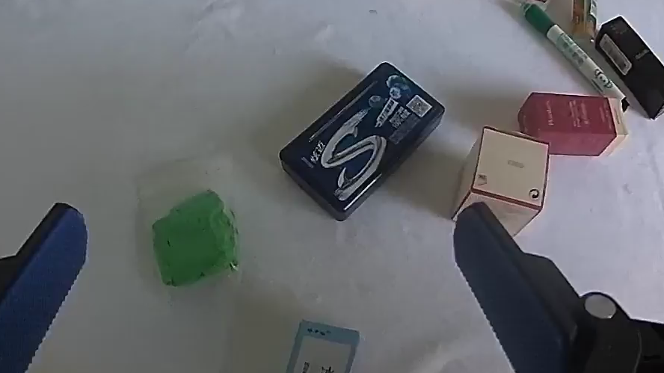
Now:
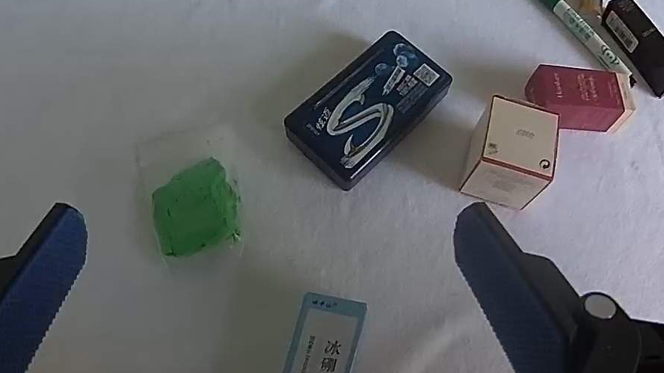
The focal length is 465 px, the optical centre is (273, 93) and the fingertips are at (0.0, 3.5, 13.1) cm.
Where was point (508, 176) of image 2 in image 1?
[497, 206]
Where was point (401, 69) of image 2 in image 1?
[394, 101]
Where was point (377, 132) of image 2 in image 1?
[371, 164]
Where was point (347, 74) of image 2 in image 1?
[341, 107]
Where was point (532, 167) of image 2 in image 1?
[521, 197]
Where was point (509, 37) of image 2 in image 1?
[502, 64]
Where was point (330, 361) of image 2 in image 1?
out of view
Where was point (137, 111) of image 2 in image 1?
[136, 141]
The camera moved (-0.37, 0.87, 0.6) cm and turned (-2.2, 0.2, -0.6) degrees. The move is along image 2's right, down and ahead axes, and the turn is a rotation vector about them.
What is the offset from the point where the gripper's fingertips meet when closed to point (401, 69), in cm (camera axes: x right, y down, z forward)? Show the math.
Match in image 1: (394, 101)
Lens distortion: too large to triangulate
Depth by eye ≈ 27.5 cm
Right of the camera ≈ 7.8 cm
Down from the camera ≈ -1.5 cm
From the fingertips = (right, down, depth) - fingertips = (7.8, -1.5, 27.5) - (0.0, 3.5, 13.1) = (7.8, -5.0, 14.4) cm
Is that point where the fingertips would close? no
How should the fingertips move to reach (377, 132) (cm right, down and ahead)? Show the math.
Match in image 1: (371, 164)
Lens distortion: small
Without the rotation = (371, 164) rotated by (2.2, -0.2, 0.6) degrees = (368, 147)
Disparity in y = 147 - 132 = 15 px
Pixels from centre = 147 - 93 = 54 px
Depth = (focal length * move down - pixels from centre * move ahead) / disparity = (465 * 0.87 - 54 * 0.6) / 15 = (404.55 - 32.4) / 15 = 372.15 / 15 = 24.8 cm
Right of the camera ≈ 5.7 cm
Down from the camera ≈ 2.2 cm
From the fingertips = (right, down, depth) - fingertips = (5.7, 2.2, 24.8) - (0.0, 3.5, 13.1) = (5.7, -1.3, 11.7) cm
Is that point where the fingertips would close? no
